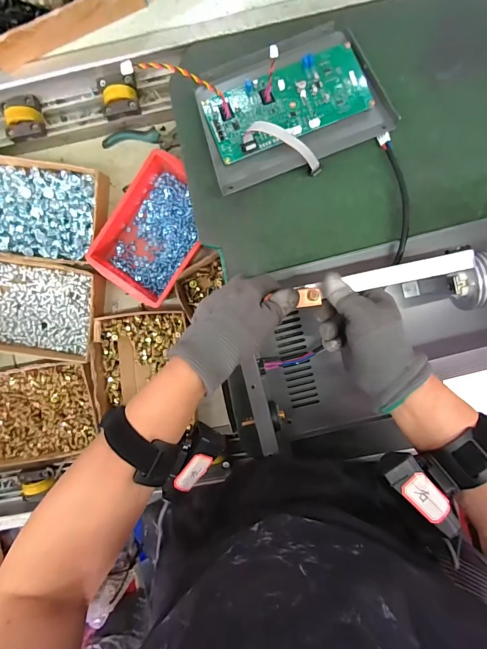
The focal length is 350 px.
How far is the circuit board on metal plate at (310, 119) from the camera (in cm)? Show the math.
Edges: (208, 146), (376, 77)
Real size ≈ 22.8 cm
Size in pixels = √((376 − 208)² + (146 − 77)²) = 182 px
Depth = focal length × real size ÷ size in pixels = 350 × 22.8 ÷ 182 = 43.8 cm
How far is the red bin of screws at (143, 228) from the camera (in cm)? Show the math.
Edges: (183, 163), (107, 280)
Real size ≈ 21.6 cm
Size in pixels = √((183 − 107)² + (280 − 163)²) = 140 px
Depth = focal length × real size ÷ size in pixels = 350 × 21.6 ÷ 140 = 54.0 cm
